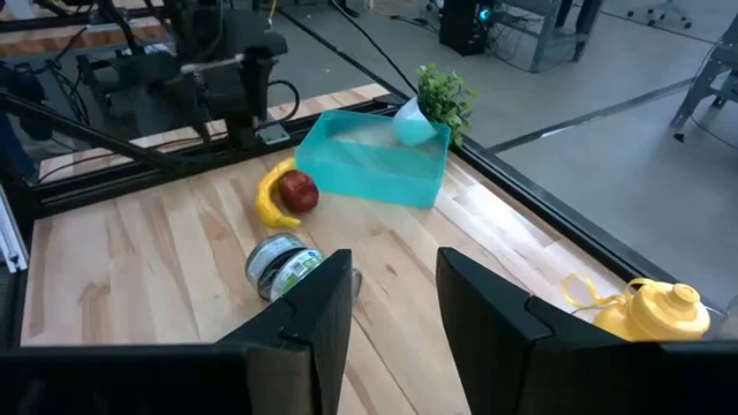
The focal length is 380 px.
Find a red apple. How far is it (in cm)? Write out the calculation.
Pixel: (295, 185)
Edge pixels: (288, 171), (307, 210)
Apparent size = sqrt((307 - 288)^2 + (210 - 171)^2) = 43 px
True size ≈ 7.0 cm
Distance = focal length * true size / apparent size = 380 * 7.0 / 43 = 61.9 cm
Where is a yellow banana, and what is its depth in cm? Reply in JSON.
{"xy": [272, 218], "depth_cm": 58.5}
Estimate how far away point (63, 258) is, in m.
0.542
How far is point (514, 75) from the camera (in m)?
3.262
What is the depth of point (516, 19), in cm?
342.8
